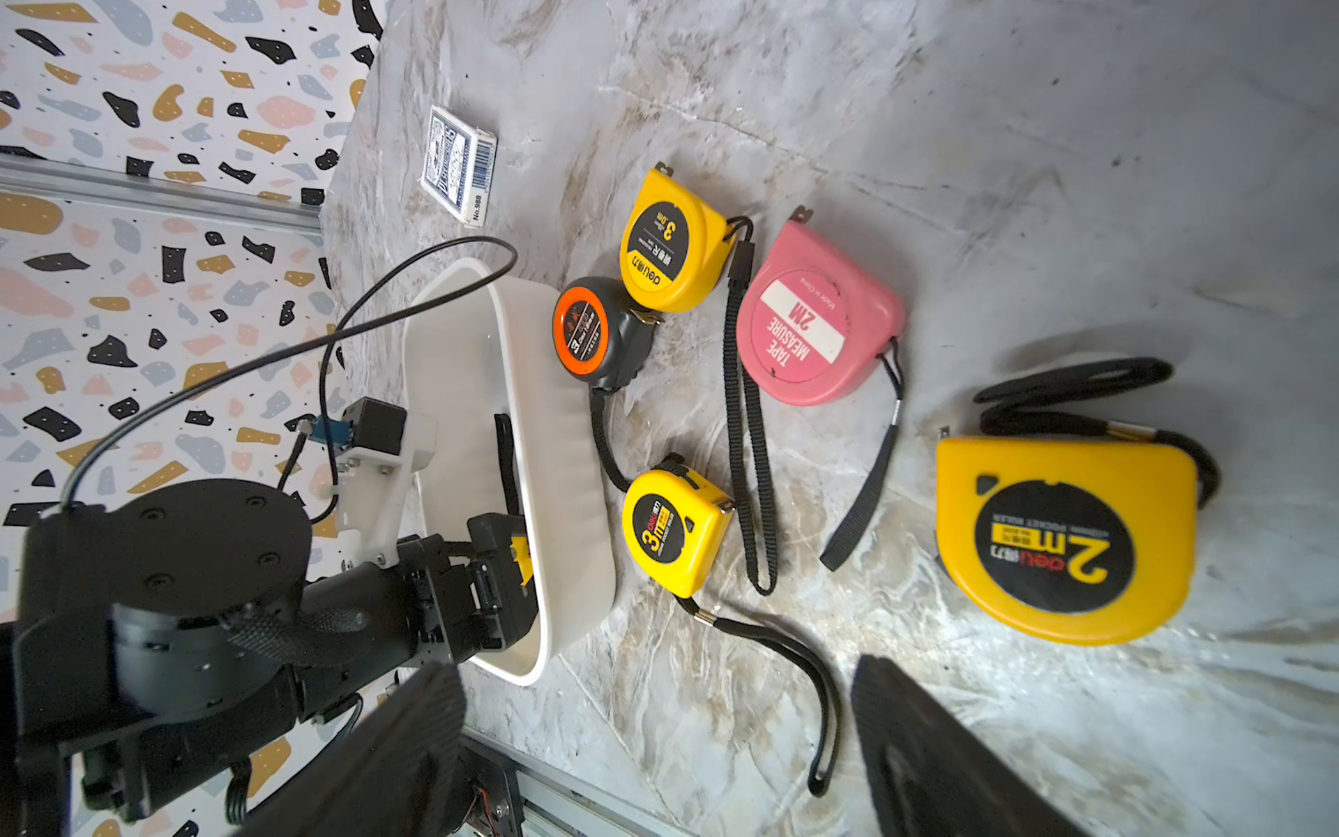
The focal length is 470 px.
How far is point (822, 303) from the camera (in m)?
0.178
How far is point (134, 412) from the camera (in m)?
0.616
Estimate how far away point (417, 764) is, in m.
0.080
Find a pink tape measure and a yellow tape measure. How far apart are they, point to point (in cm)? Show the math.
Pink tape measure: pixel (820, 315), depth ~ 17.9 cm
Yellow tape measure: pixel (676, 248), depth ~ 21.8 cm
Difference across the image ~ 6.5 cm
Depth difference = 21.8 - 17.9 = 3.9 cm
Total distance = sqrt(difference across the image**2 + depth difference**2) = sqrt(6.5**2 + 3.9**2) = 7.6 cm
